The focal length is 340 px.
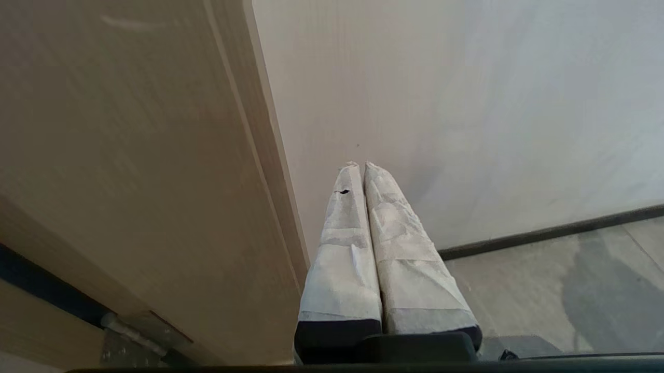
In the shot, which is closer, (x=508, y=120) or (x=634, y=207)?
(x=508, y=120)

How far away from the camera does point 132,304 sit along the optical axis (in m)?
0.404

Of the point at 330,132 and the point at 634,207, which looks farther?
the point at 634,207

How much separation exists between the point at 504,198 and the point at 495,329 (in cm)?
29.4

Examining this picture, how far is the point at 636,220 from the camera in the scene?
895 millimetres

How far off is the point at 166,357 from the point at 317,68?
503 millimetres

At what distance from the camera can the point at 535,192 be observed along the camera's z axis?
26.97 inches

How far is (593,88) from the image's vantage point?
48.6cm

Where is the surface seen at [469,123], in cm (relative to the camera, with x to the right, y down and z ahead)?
(19.8, -9.9, 49.1)

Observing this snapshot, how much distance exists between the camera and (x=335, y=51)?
36.3cm

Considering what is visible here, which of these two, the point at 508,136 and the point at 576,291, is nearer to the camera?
the point at 508,136

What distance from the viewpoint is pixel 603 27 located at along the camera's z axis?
0.408m

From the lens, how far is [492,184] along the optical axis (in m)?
0.629

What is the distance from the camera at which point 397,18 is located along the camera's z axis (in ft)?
1.143

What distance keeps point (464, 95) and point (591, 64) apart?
17.7 centimetres

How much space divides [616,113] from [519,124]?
17.3 centimetres

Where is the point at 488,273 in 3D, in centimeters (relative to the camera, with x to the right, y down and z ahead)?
(37.9, 19.8, 82.3)
